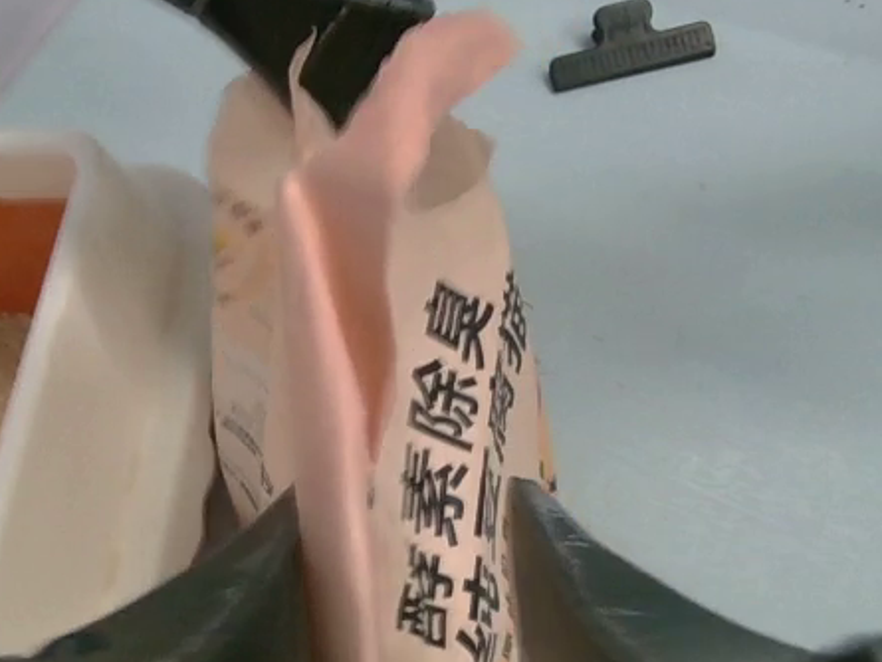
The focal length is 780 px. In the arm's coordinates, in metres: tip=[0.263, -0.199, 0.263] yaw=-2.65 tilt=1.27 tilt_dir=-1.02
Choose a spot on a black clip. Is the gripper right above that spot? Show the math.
Black clip: at (627, 50)
Going straight down, the gripper lands at: (517, 610)
Error right in the picture ≈ 0.087 m
Error up in the picture ≈ 0.334 m
Picture right, in the arm's axes = (cos(yaw), sin(yaw)) = (cos(-2.65), sin(-2.65)) = (-0.882, -0.472)
Picture up, in the arm's axes = (-sin(yaw), cos(yaw)) = (0.472, -0.882)
Move = error right · picture right + error up · picture up = 0.087 · (-0.882, -0.472) + 0.334 · (0.472, -0.882) = (0.081, -0.336) m
Target = tip + move = (0.263, -0.199) + (0.081, -0.336) = (0.344, -0.535) m
Length of the move = √(0.081² + (-0.336)²) = 0.346 m
Lined up (within 0.02 m)? 0.346 ≥ 0.02, so no
